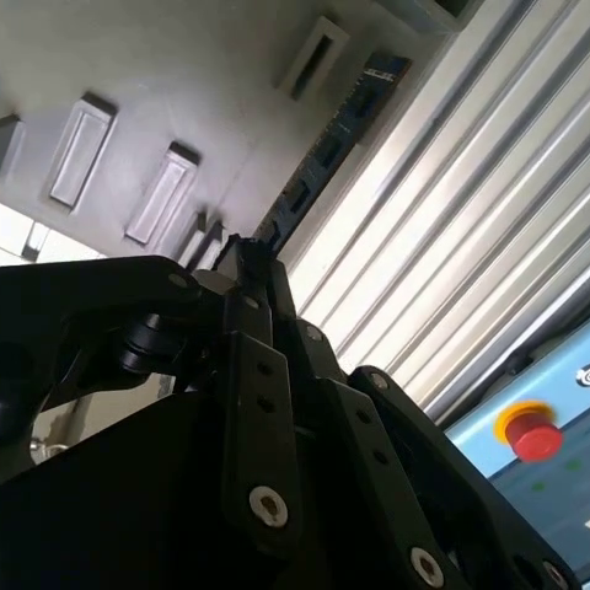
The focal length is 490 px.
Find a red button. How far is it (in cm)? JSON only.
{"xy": [534, 436], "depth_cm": 28.8}
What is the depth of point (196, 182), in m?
0.256
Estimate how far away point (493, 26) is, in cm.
23.1
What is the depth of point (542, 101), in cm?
24.8
